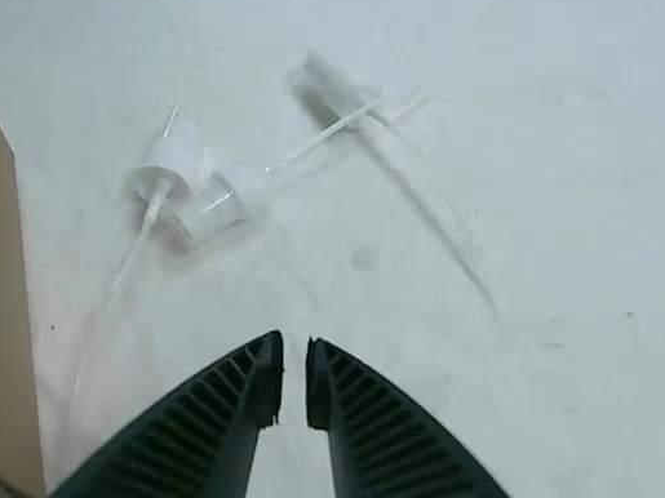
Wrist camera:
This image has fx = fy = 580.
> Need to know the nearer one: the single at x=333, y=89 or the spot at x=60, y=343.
Should be the spot at x=60, y=343.
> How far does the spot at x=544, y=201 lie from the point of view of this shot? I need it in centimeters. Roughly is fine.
The camera is 27 centimeters from the spot at x=544, y=201.
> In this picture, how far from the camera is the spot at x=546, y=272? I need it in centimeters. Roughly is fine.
Maybe 24 centimeters.
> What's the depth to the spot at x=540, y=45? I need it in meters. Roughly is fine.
Close to 0.34 meters.
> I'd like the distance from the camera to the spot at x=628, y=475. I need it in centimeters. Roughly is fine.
That's 20 centimeters.
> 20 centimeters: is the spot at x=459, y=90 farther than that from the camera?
yes
